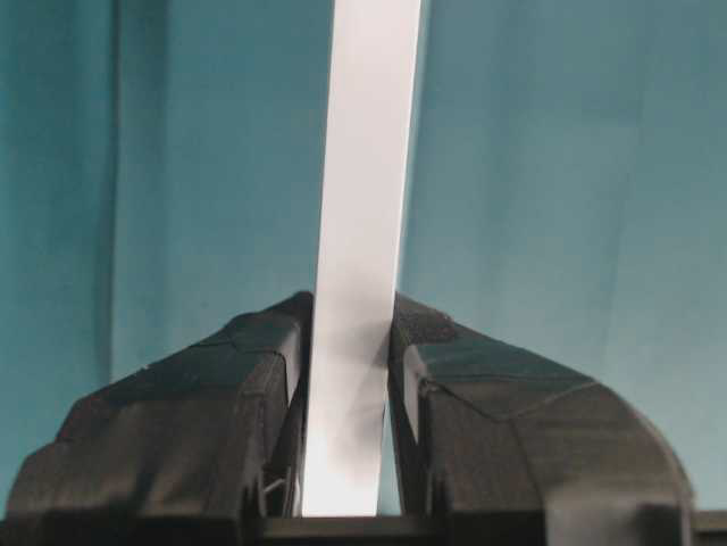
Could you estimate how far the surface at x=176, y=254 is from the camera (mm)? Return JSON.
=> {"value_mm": 486}
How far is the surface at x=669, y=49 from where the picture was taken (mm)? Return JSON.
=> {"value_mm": 467}
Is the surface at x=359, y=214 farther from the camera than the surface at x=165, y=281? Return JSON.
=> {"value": false}
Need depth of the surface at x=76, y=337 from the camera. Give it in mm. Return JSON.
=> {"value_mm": 494}
